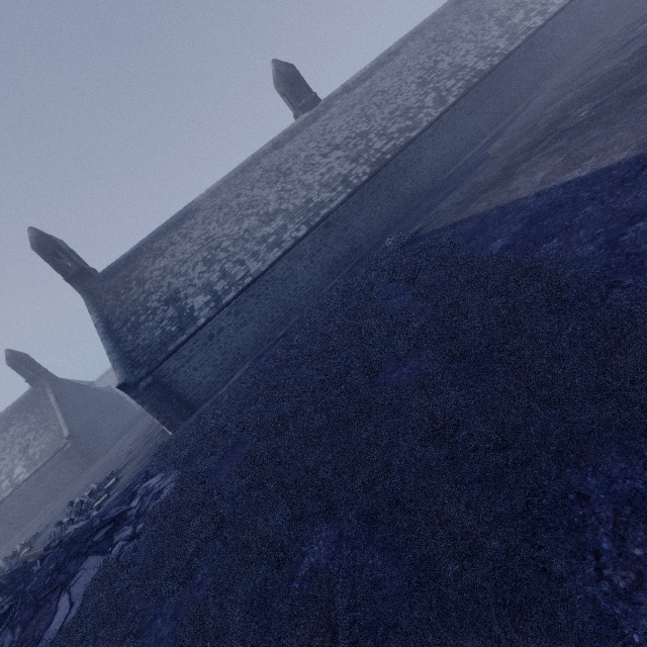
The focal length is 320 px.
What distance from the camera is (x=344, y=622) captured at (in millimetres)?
2732

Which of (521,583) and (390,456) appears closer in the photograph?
(521,583)

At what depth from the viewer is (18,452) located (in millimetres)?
28562

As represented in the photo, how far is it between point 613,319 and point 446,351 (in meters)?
2.12

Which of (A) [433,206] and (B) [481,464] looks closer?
(B) [481,464]

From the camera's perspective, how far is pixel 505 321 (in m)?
4.45

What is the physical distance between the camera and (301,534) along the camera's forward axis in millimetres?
3994

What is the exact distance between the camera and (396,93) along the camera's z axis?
2152 cm

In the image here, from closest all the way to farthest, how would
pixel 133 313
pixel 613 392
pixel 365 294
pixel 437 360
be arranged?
1. pixel 613 392
2. pixel 437 360
3. pixel 365 294
4. pixel 133 313

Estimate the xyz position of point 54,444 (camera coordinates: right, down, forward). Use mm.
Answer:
(-23332, 10462, 28016)

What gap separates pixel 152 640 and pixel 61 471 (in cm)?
3173

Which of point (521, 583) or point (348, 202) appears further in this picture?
point (348, 202)

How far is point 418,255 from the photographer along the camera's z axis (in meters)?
9.14

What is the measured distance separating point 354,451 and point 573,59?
2887 cm

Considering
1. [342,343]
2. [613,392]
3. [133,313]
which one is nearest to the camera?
[613,392]

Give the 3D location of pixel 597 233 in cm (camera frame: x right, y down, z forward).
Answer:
(422, -139, 498)

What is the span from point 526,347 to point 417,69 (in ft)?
86.4

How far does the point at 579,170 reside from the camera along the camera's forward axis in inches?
282

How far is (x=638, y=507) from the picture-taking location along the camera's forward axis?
7.41 ft

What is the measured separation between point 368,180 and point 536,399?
17.0 m

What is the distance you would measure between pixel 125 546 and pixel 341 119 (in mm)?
24433

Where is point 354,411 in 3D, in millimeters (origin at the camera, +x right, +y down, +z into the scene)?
(460, 1320, 4828)

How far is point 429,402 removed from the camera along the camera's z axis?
4066 mm
